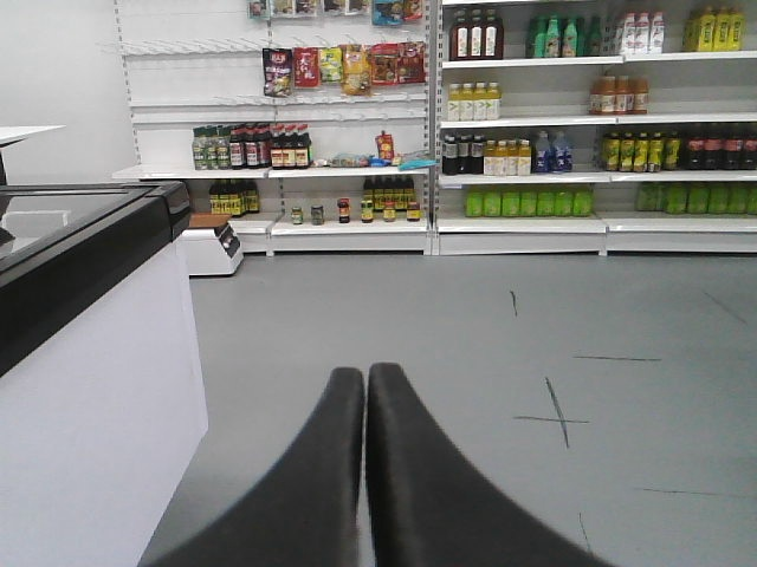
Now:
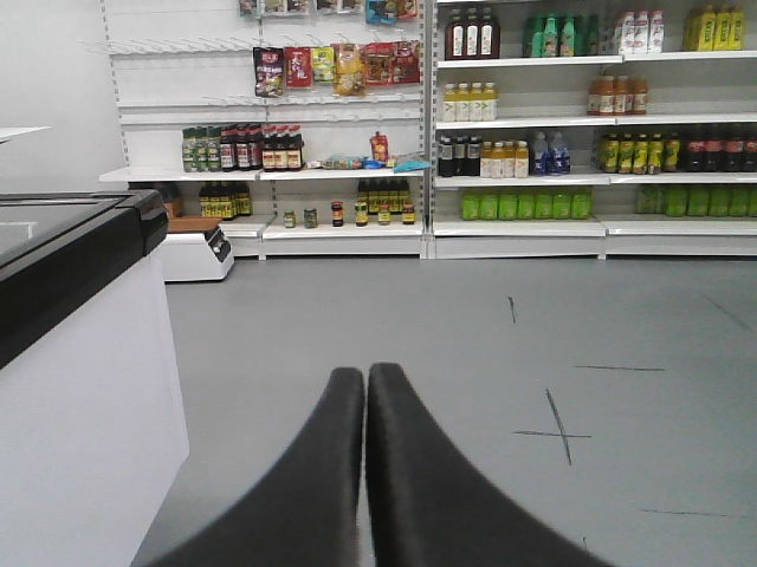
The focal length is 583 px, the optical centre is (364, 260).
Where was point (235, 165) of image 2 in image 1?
[244, 164]
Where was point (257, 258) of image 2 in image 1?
[265, 254]
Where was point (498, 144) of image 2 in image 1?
[501, 143]
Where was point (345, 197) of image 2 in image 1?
[352, 195]
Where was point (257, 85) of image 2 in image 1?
[266, 85]
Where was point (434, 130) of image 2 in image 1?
[439, 129]
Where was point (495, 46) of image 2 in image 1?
[498, 47]
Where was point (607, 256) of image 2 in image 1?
[608, 253]
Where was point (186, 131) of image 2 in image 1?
[196, 130]
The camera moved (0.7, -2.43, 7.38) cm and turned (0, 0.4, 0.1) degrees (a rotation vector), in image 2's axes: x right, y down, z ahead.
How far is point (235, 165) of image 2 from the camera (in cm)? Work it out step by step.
In image 1: (244, 164)
Lens distortion: small
Corrected for the turn = (244, 164) rotated by (0, -0.4, -0.1) degrees = (240, 164)
Disparity in x = 240 − 235 = 5 px, too small to triangulate
Depth ≈ 322.7 cm
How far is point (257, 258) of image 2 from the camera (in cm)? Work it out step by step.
In image 1: (265, 254)
Lens distortion: small
Corrected for the turn = (265, 254) rotated by (0, -0.4, -0.1) degrees = (261, 254)
Disparity in x = 261 − 257 = 4 px, too small to triangulate
Depth ≈ 324.6 cm
